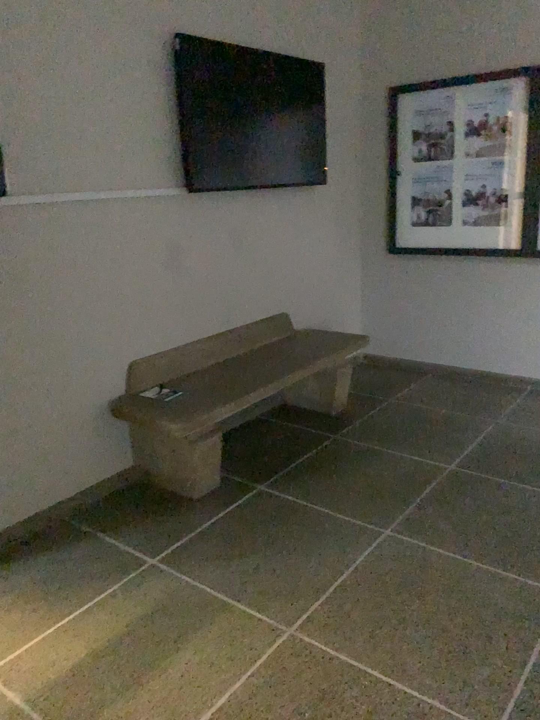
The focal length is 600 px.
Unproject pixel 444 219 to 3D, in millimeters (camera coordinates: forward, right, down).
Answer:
(4133, 1215, -918)

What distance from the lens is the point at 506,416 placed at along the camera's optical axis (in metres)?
3.56

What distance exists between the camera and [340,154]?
4.19 meters

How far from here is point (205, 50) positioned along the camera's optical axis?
302 centimetres

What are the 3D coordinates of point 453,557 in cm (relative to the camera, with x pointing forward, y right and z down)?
(232, 71, 79)

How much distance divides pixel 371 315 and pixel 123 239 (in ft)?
7.80

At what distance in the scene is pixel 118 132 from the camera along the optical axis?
8.96ft

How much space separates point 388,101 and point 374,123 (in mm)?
177

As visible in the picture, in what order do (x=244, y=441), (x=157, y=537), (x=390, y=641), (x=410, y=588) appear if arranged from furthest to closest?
(x=244, y=441), (x=157, y=537), (x=410, y=588), (x=390, y=641)

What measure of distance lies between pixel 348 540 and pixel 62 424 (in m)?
1.36

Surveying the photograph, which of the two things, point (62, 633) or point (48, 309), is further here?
point (48, 309)

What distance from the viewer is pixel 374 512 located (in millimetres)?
2664

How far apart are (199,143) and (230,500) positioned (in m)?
1.79

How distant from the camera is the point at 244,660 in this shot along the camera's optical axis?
1.86 m

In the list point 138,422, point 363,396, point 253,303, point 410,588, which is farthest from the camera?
point 363,396

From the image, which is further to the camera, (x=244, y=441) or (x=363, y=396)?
(x=363, y=396)

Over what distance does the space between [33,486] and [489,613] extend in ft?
6.24

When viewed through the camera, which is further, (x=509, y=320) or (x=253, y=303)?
(x=509, y=320)

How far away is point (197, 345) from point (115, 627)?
5.29ft

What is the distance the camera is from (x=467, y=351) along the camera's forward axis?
4277 mm

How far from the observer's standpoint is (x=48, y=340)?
2.59m

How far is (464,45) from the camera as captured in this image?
3791mm

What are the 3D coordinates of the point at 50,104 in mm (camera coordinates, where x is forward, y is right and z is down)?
(2449, -894, -1017)
